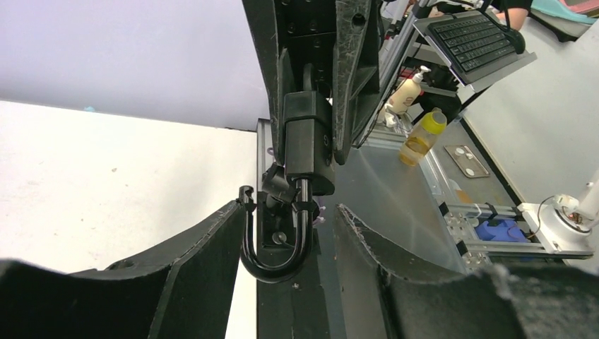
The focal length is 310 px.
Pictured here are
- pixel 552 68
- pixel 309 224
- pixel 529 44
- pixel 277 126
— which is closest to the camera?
pixel 309 224

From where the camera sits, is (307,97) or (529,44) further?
(529,44)

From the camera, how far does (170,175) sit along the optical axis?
2.301ft

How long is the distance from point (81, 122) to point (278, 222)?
0.539m

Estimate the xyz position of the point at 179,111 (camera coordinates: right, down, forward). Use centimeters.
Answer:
(-33.2, -17.3, 85.7)

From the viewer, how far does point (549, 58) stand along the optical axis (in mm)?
2110

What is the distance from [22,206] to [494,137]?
114.54 inches

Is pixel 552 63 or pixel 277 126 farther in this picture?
pixel 552 63

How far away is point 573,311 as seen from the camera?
30mm

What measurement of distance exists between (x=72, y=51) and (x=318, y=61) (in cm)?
76.6

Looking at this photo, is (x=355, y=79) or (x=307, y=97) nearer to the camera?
(x=307, y=97)

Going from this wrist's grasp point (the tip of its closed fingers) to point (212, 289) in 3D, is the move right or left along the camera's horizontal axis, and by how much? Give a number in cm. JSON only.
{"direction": "left", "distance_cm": 2.2}

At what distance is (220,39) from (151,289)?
76.2 centimetres

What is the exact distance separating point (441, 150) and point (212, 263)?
8.867ft

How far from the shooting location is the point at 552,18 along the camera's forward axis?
2.033 metres

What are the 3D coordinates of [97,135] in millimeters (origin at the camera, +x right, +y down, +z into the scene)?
(-477, -91, 723)

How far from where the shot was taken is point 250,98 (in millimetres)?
849

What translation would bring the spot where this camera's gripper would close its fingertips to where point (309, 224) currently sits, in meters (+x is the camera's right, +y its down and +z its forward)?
(0.011, 0.010, 0.011)

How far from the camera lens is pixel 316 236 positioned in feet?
2.290

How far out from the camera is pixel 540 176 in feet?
6.943

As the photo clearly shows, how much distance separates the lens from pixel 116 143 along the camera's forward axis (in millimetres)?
720

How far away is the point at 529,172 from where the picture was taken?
2200mm

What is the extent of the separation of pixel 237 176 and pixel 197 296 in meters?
0.676

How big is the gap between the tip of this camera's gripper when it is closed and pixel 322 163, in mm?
34

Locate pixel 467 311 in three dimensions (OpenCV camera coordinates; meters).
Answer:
(0.020, 0.016, 0.035)

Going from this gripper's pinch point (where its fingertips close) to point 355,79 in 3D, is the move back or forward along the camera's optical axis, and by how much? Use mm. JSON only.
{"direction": "forward", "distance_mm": 49}

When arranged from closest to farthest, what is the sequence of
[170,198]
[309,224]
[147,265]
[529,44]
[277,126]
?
[147,265], [309,224], [277,126], [170,198], [529,44]
